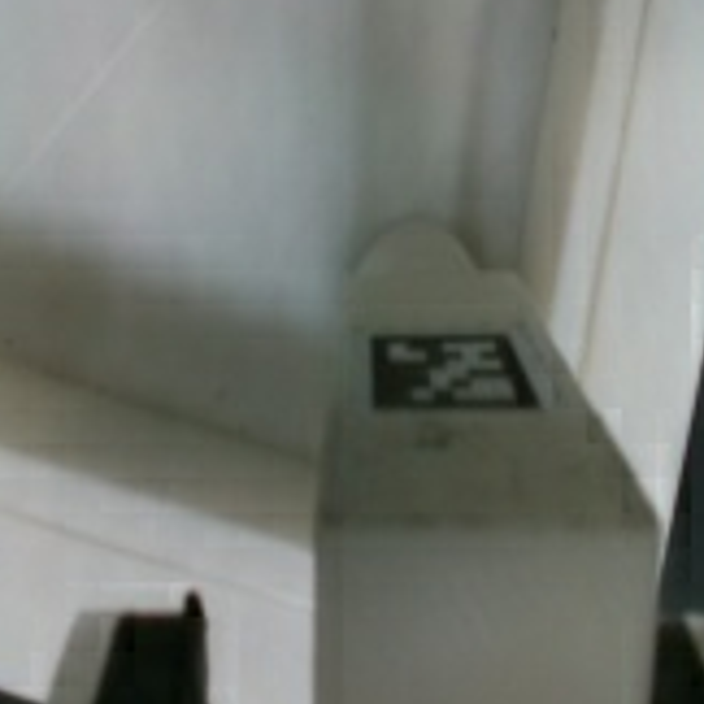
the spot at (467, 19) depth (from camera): 0.141 meters.
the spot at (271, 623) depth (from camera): 0.132 meters.
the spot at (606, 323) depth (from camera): 0.124 meters.
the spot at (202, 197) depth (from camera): 0.145 meters.
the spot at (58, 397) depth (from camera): 0.143 meters.
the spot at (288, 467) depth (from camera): 0.148 meters.
